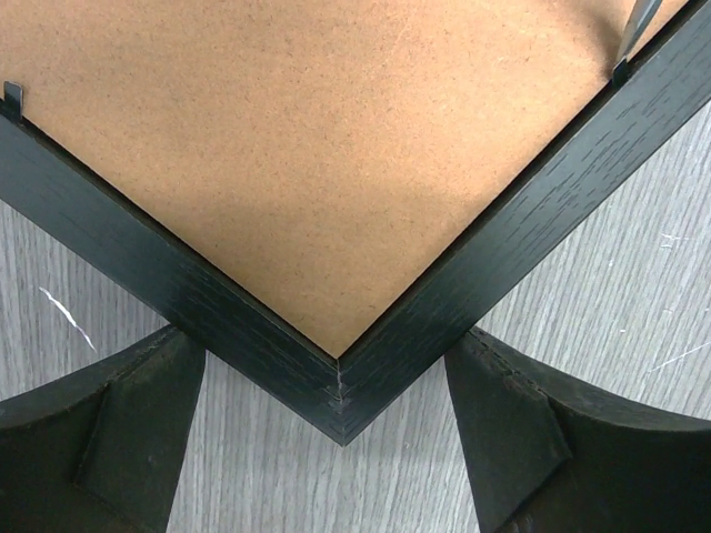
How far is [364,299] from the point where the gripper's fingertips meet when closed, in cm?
2.6

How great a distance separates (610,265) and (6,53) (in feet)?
0.56

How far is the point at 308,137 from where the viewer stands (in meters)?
0.12

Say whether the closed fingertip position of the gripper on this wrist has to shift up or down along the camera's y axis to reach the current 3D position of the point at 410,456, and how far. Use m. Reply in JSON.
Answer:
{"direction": "down", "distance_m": 0.048}

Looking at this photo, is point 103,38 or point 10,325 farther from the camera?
point 10,325

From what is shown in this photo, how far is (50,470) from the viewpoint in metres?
0.07

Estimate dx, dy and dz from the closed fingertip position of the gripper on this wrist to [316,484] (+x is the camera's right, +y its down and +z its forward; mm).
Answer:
(-4, 59, 21)

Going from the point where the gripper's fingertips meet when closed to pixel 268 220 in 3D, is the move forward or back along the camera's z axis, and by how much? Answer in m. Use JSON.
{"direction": "back", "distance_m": 0.028}

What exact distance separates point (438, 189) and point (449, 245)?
0.049 ft

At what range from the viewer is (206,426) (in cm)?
16.0

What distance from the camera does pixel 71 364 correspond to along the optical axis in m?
0.15

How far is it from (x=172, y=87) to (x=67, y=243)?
4.8 cm

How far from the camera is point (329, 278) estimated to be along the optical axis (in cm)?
12.6

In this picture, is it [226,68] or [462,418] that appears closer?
[226,68]

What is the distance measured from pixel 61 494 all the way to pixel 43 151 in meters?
0.08

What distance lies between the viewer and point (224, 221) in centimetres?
12.1

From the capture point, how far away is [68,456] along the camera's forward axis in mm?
69

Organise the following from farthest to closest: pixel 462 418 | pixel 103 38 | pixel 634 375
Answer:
pixel 634 375 → pixel 462 418 → pixel 103 38

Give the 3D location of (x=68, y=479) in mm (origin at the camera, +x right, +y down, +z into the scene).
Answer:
(-43, 32, 69)

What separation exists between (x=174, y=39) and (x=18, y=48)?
3.6 cm

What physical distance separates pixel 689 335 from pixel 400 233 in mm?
107

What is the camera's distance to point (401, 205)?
12.1 centimetres

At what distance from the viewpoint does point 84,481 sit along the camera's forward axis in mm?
74

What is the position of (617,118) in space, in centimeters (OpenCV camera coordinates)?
(6.0, -3.4, 11.2)

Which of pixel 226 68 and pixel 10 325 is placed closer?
pixel 226 68

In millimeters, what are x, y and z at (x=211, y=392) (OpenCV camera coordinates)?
(-48, 42, 156)

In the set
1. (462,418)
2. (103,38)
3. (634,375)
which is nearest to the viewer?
(103,38)
